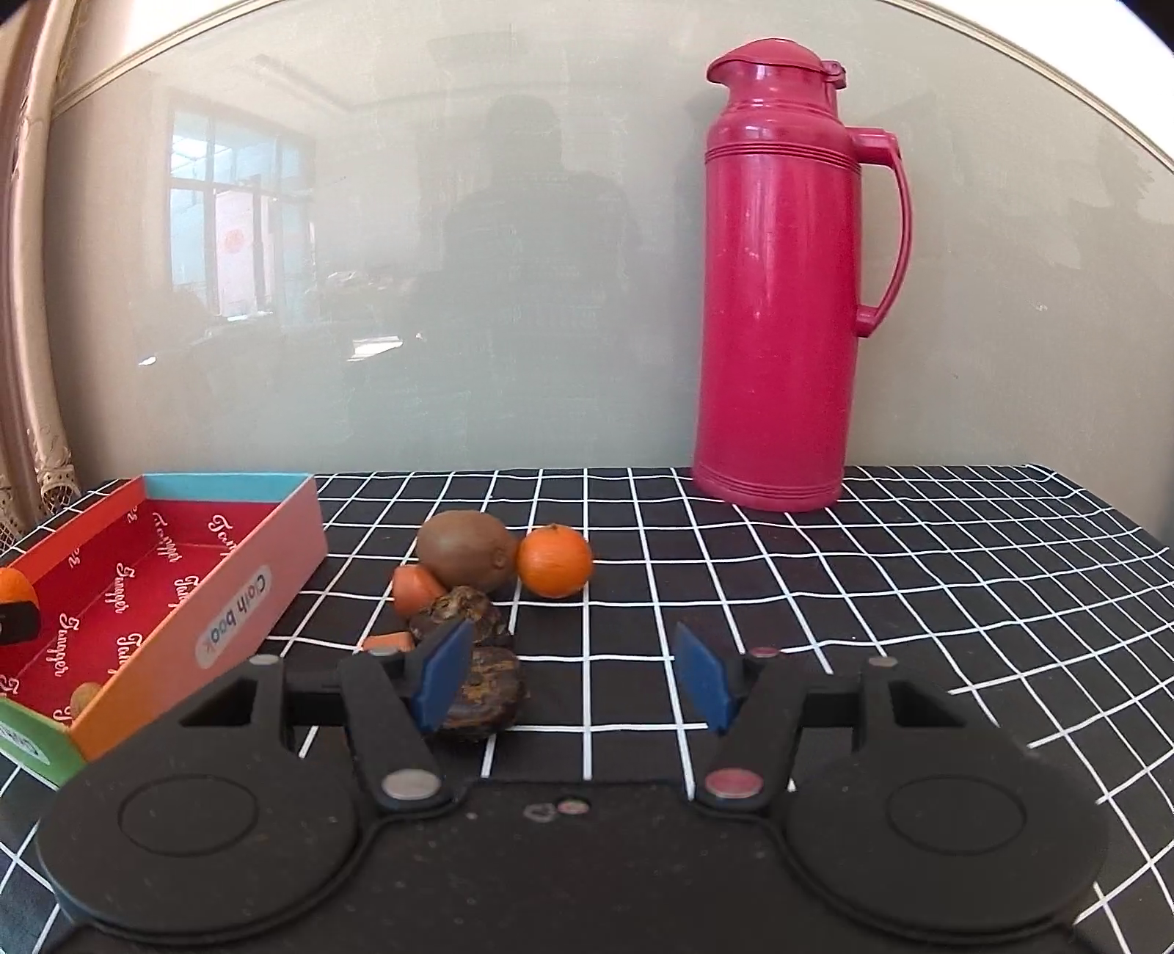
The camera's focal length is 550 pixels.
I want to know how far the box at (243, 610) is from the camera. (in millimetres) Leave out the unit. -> 234
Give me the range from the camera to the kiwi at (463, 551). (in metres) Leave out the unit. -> 0.285
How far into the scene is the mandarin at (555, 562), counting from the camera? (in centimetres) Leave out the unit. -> 29.1
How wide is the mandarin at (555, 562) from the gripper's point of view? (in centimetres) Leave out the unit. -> 4.2
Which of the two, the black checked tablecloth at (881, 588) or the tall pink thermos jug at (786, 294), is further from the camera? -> tall pink thermos jug
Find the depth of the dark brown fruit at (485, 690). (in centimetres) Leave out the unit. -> 19.9
